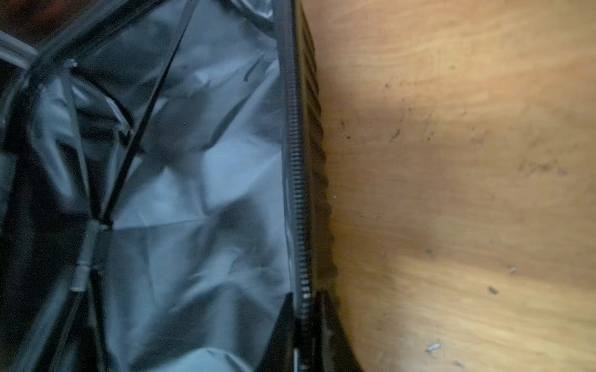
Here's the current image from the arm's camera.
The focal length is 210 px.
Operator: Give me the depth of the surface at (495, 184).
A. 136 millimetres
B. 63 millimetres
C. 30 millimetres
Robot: A
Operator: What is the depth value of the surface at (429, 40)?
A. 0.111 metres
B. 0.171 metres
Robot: B
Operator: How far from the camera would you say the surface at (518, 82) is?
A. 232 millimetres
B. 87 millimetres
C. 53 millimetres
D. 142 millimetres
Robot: D
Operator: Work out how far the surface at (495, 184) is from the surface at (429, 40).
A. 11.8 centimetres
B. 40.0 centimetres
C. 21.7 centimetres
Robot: A
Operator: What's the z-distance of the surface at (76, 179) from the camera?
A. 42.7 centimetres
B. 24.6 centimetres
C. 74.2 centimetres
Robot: B
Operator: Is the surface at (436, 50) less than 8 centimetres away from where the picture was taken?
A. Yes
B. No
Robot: B
